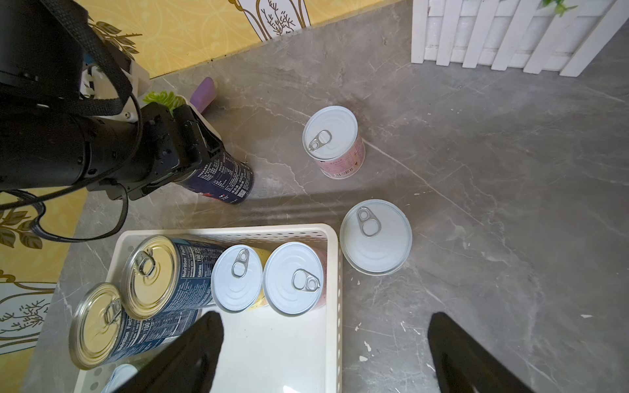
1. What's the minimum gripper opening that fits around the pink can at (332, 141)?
2.8 inches.
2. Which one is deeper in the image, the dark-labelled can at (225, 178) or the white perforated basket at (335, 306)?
The dark-labelled can.
